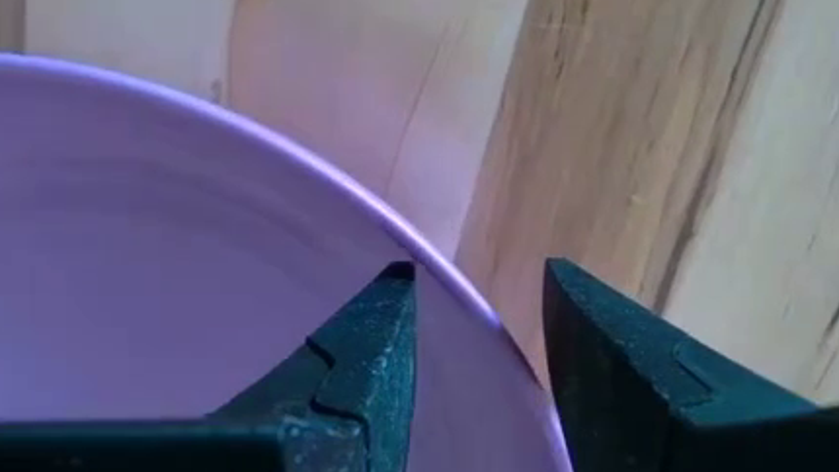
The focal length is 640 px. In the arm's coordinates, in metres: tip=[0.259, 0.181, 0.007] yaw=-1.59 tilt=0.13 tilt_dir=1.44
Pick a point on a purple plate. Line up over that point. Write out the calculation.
Purple plate: at (80, 277)
Spot straight below the gripper: (487, 240)
Gap right in the image ≈ -0.084 m
Gap up in the image ≈ -0.010 m
Image right, in the arm's axes = (cos(yaw), sin(yaw)) = (cos(-1.59), sin(-1.59)) = (-0.019, -1.000)
Image up, in the arm's axes = (-sin(yaw), cos(yaw)) = (1.000, -0.019)
Move = gap right × image right + gap up × image up = -0.084 × (-0.019, -1.000) + (-0.010) × (1.000, -0.019) = (-0.008, 0.084) m
New position = tip + move = (0.259, 0.181) + (-0.008, 0.084) = (0.251, 0.265) m
Distance to move = √((-0.008)² + 0.084²) = 0.084 m
Lined up already (within 0.02 m)? 0.084 ≥ 0.02, so no
